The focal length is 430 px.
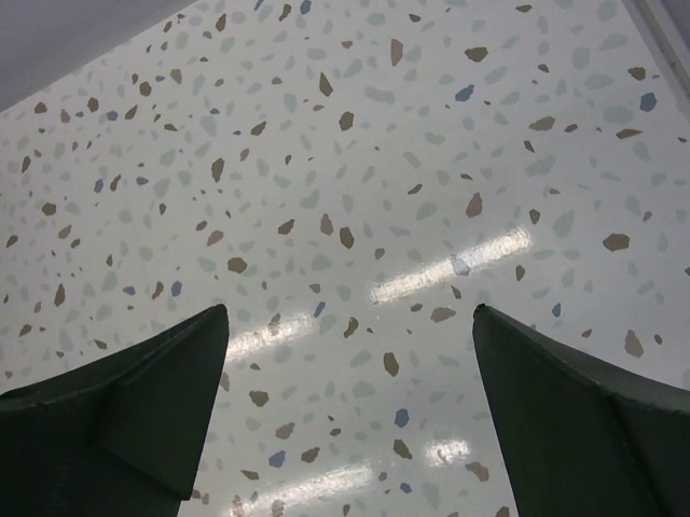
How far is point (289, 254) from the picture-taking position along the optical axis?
15.79 inches

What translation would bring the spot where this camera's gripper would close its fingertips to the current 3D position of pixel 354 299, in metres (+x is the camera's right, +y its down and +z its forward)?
(0.002, 0.013, 0.231)

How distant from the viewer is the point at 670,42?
345mm

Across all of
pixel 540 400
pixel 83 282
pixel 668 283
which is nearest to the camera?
pixel 540 400

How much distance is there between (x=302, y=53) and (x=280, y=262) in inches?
8.33

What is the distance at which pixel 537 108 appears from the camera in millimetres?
361

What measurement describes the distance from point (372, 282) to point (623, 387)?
0.302 metres

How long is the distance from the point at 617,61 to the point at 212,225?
391 mm

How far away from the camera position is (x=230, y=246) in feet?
1.369

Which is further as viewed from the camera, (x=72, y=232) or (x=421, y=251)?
(x=72, y=232)

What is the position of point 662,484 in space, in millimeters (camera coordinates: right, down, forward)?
(45, 32, 61)

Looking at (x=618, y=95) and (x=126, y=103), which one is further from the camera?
(x=126, y=103)

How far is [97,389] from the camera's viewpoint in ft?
0.251

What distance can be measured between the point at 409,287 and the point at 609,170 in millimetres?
188

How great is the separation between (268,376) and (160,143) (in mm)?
274

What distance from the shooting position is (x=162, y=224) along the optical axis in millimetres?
440

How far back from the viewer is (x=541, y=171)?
1.161 ft

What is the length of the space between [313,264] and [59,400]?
327 millimetres

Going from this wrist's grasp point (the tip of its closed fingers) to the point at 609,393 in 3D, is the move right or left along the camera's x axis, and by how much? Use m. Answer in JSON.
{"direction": "right", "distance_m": 0.047}

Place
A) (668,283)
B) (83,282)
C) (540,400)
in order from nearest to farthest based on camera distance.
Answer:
1. (540,400)
2. (668,283)
3. (83,282)

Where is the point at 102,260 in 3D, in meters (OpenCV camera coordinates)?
(-0.270, -0.005, 0.453)

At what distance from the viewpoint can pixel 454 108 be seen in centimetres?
37.8

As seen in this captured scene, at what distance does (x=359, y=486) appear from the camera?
36.1 centimetres

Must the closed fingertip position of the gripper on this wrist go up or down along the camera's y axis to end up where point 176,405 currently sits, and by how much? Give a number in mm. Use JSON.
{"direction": "down", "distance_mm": 18}

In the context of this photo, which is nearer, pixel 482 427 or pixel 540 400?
pixel 540 400

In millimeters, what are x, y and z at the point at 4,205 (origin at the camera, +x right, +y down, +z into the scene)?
(-414, -71, 497)

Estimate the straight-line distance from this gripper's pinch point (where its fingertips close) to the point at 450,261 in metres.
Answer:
0.231
